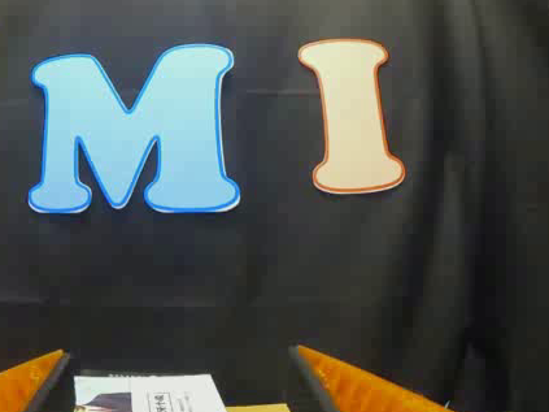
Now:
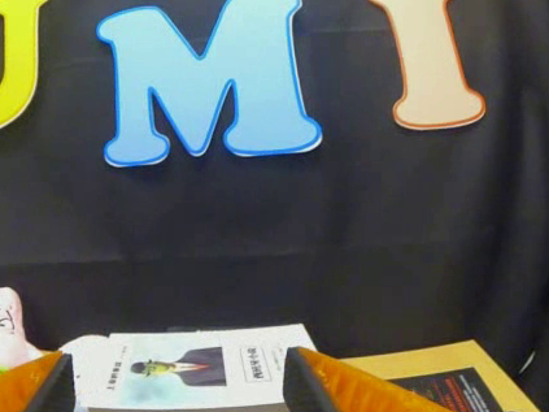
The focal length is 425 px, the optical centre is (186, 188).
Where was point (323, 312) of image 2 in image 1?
[230, 364]
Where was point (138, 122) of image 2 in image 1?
[63, 170]
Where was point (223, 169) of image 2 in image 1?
[143, 222]
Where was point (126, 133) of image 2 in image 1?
[50, 179]
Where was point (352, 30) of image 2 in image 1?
[281, 92]
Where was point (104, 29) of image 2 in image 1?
[39, 73]
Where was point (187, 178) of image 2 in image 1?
[106, 228]
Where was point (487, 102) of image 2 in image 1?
[407, 168]
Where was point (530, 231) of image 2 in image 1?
[444, 289]
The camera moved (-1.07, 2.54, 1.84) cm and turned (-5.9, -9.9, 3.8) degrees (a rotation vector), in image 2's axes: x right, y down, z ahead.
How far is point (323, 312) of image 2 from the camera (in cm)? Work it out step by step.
Same point in image 1: (230, 364)
Lens distortion: too large to triangulate
Depth ≈ 65.6 cm
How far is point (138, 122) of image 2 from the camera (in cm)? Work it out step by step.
Same point in image 1: (63, 170)
Lens distortion: too large to triangulate
Depth ≈ 68.8 cm
